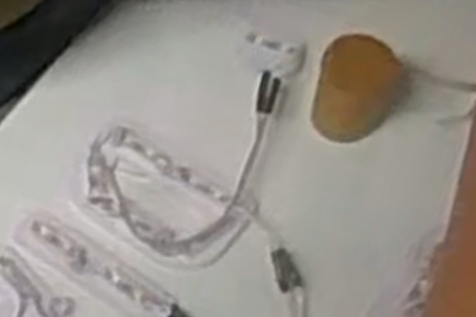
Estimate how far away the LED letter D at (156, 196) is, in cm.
57.9
